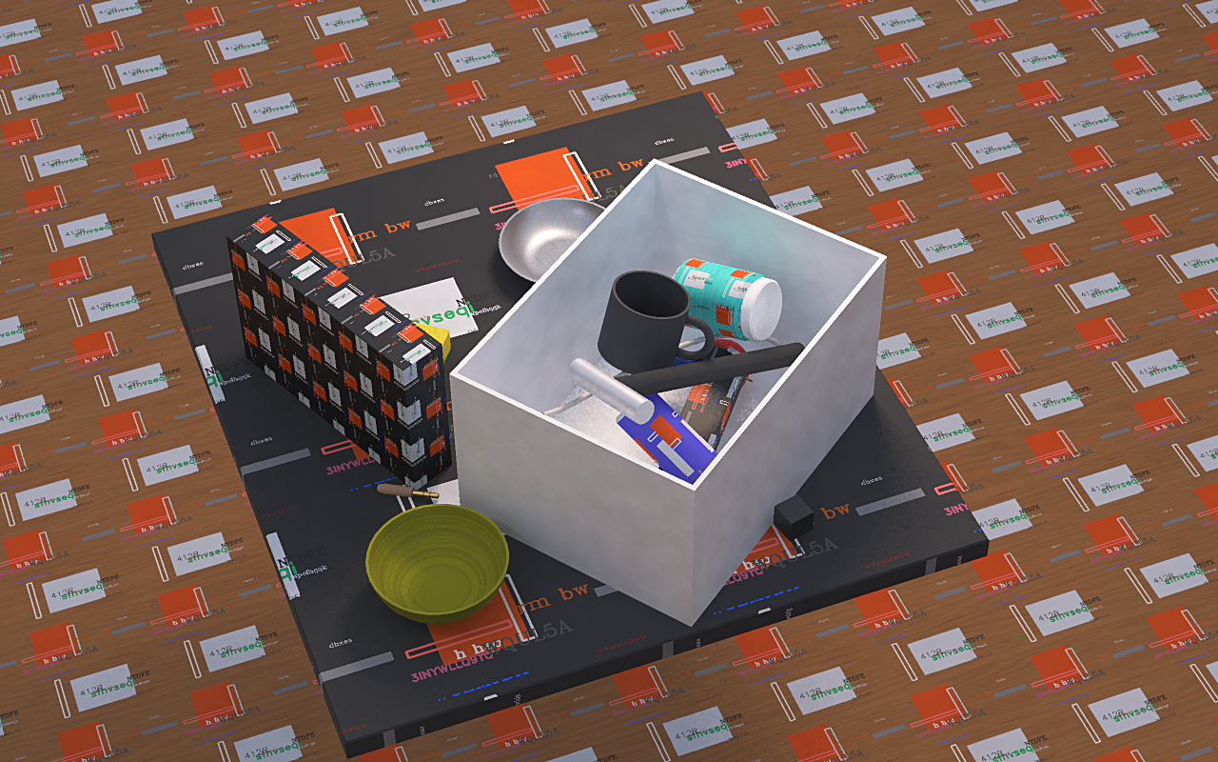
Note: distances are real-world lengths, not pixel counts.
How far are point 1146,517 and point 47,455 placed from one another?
1.744 metres

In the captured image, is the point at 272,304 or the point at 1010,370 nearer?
the point at 272,304

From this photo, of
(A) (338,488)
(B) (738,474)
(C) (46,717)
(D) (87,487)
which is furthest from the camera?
(D) (87,487)

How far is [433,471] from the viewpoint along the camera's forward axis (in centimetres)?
277.7

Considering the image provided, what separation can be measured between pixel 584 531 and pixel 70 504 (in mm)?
1519

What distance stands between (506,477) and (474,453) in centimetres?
4.4

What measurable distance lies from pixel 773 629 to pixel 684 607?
44.49 inches

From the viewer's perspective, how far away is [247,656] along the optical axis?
3.705m

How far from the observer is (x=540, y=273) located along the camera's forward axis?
9.860 ft

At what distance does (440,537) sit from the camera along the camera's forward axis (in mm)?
2700

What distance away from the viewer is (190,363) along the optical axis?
412.4cm

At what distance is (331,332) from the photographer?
271.0 cm

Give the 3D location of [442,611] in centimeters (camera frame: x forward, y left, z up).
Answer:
(265.1, 17.8, -24.5)

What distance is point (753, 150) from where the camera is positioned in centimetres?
447.9

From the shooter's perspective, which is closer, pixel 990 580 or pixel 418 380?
pixel 418 380

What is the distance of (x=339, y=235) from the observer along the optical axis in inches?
120.52

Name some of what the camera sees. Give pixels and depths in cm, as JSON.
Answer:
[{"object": "bowl", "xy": [438, 563], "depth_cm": 269.5}, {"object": "hammer", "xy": [676, 377], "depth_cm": 263.6}]

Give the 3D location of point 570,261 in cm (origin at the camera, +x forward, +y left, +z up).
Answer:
(272.6, 4.2, 13.1)
